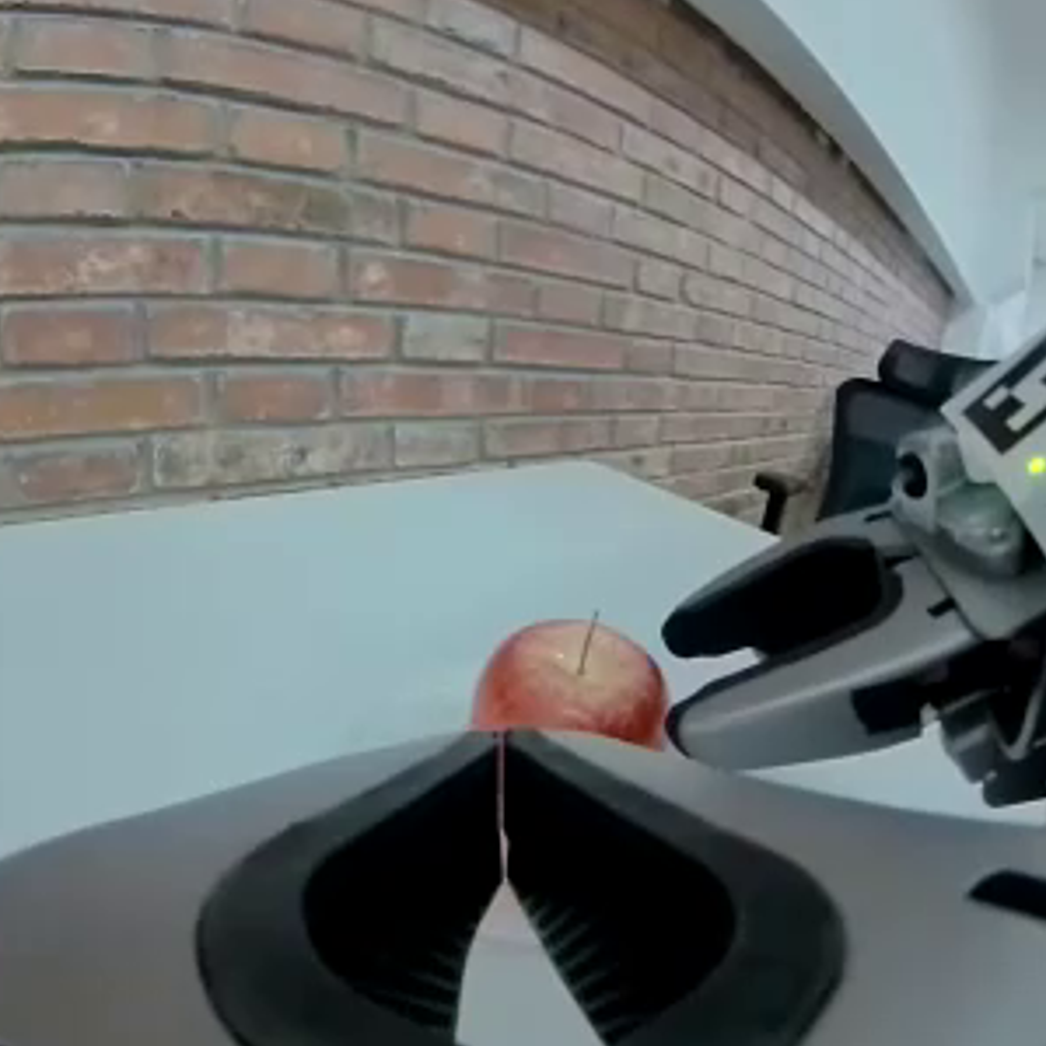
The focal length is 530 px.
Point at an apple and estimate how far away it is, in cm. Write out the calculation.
Pixel: (564, 669)
Edge pixels: (485, 669), (666, 689)
Apparent size = sqrt((666 - 485)^2 + (689 - 669)^2) = 182 px
Physical size ≈ 6.9 cm
Depth = focal length * physical size / apparent size = 530 * 6.9 / 182 = 20.1 cm
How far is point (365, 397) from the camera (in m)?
0.535
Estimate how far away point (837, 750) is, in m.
0.125
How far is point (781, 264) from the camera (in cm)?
97.5
